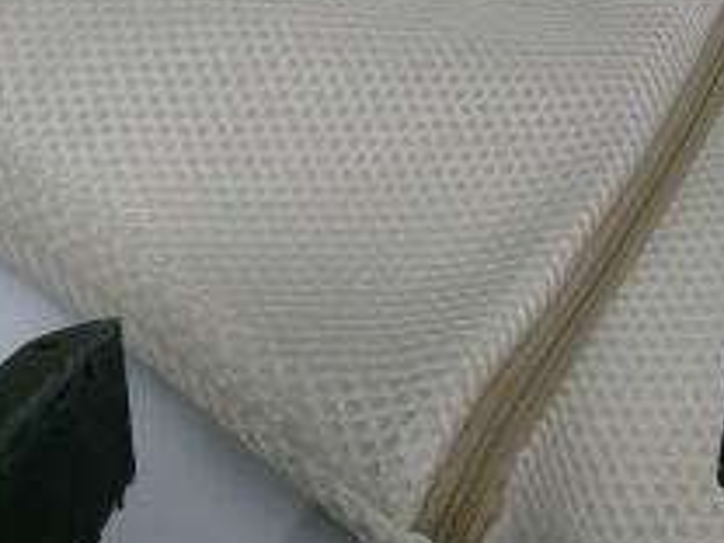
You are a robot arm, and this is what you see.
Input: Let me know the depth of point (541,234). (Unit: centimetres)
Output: 17.8 cm
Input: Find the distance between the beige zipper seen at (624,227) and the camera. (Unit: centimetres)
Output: 18.6 cm
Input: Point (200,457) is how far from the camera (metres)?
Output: 0.143 m
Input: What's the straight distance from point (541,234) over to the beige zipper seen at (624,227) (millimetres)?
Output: 24 mm
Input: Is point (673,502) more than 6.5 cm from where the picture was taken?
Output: yes
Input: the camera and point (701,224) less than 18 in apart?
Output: yes
